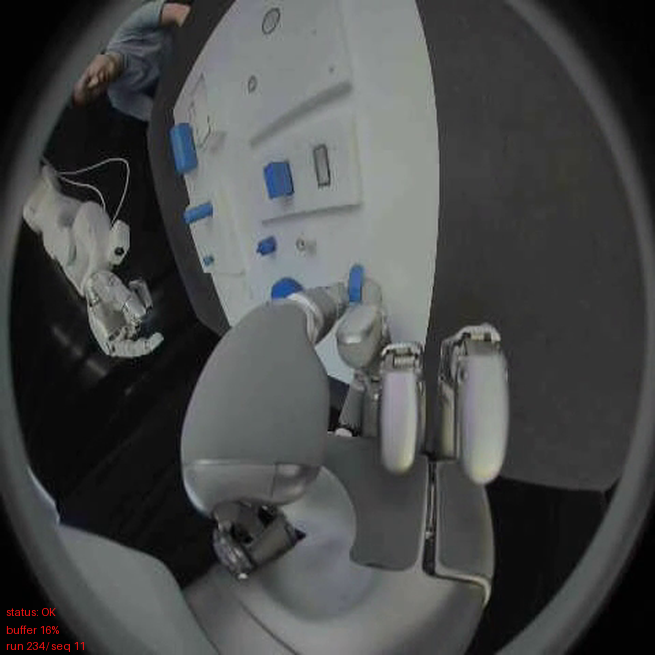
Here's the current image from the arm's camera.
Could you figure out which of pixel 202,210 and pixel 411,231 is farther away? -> Pixel 202,210
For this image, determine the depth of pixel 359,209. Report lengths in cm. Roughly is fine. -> 12 centimeters
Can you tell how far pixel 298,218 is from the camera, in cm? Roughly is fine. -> 16 centimeters
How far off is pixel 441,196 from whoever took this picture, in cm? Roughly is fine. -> 9 centimeters
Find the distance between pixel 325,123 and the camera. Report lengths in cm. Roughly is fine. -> 10 centimeters
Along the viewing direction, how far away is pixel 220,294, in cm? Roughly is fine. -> 34 centimeters
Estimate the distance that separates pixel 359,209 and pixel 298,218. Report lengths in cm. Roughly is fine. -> 6 centimeters
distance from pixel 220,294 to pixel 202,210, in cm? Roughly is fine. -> 17 centimeters
